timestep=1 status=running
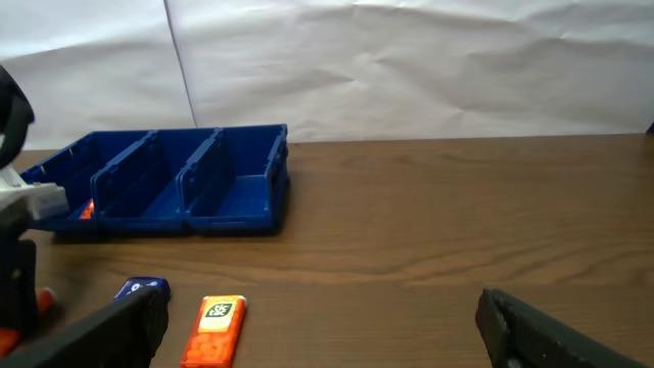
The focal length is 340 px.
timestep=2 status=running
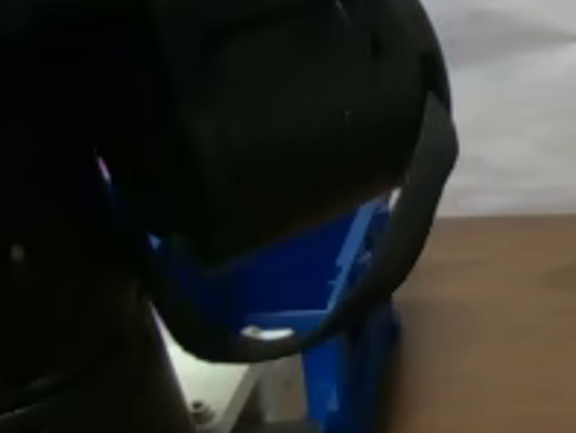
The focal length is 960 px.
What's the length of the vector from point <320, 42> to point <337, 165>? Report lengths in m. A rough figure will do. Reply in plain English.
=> Just about 0.02 meters.
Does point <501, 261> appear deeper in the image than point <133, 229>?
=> yep
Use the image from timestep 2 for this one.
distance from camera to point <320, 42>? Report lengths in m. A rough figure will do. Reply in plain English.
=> That's 0.19 meters.
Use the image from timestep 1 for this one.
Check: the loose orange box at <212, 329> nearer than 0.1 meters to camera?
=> nope
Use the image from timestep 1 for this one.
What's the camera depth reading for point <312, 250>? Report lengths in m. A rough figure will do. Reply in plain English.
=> 0.37 meters.
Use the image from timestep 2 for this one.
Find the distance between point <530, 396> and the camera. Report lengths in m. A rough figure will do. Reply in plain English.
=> Approximately 0.42 meters.
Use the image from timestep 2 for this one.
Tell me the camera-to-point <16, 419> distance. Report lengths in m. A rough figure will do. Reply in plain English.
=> Approximately 0.19 meters.
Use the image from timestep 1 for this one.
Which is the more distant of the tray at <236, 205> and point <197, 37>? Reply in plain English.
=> I'd go with point <197, 37>.
